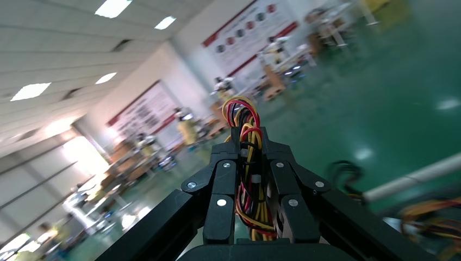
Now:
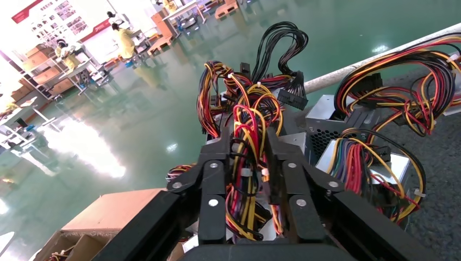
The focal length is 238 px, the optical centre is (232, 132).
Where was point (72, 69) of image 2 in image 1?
[146, 158]
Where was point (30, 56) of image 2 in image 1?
[116, 150]
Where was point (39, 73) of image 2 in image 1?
[122, 163]
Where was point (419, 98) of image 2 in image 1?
out of view
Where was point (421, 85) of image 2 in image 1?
out of view
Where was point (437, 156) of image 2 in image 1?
out of view
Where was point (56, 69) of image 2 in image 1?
[134, 158]
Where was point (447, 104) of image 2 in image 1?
out of view
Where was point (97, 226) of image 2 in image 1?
out of view
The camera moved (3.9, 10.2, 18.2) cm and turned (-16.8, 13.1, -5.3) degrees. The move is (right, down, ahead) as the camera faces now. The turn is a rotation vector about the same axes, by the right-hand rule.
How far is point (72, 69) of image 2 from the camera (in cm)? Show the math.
Same point in image 1: (146, 158)
Lens distortion: small
With the camera's turn undone = (146, 158) rotated by (16.8, -13.1, 5.3) degrees = (76, 74)
Shift in y = 74 - 69 = 5 px, too small to triangulate
Depth: about 671.0 cm
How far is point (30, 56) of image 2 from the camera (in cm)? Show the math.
Same point in image 1: (116, 150)
Lens distortion: small
With the camera's turn undone = (116, 150) rotated by (16.8, -13.1, 5.3) degrees = (35, 60)
Shift in x = 35 - 30 = 5 px, too small to triangulate
Depth: about 627.2 cm
